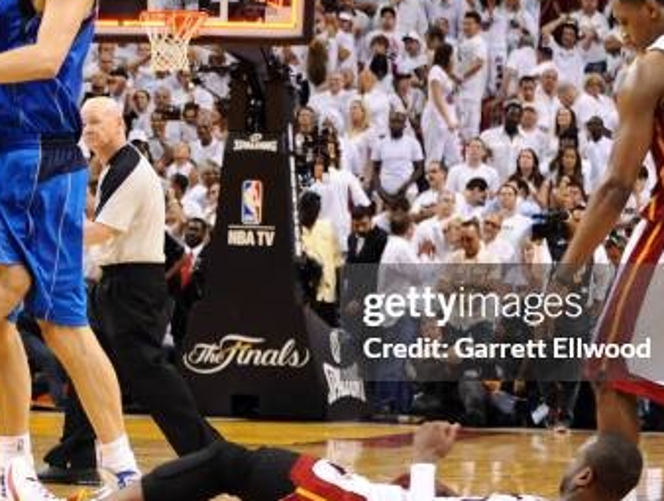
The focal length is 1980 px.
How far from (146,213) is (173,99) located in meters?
9.16

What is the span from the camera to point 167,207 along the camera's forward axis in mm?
15111

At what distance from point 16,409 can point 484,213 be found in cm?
798

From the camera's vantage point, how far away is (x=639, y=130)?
6.82 metres

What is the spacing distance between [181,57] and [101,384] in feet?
18.5

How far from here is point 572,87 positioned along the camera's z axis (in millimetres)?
16550

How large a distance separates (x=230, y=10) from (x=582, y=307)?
140 inches

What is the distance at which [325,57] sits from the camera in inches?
702

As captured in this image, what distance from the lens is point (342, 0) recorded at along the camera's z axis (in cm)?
1870

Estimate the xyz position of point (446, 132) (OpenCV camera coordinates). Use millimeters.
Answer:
(983, -1009, 16951)

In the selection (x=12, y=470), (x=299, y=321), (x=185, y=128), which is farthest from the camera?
(x=185, y=128)

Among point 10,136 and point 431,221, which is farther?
point 431,221

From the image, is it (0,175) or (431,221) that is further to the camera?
(431,221)

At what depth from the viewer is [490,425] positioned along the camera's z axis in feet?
42.7

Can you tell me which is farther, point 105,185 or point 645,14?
point 105,185

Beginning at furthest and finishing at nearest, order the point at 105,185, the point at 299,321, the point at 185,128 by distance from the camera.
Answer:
1. the point at 185,128
2. the point at 299,321
3. the point at 105,185

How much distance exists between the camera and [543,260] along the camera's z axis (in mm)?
13155

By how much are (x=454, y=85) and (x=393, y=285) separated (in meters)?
3.65

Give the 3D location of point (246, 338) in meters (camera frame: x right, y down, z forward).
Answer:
(-0.57, 0.59, 13.26)

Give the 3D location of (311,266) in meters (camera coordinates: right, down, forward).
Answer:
(-0.15, 0.11, 14.17)

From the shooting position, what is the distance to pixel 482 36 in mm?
17747

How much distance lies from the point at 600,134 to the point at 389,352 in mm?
3446

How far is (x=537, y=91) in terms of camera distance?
16.6 metres
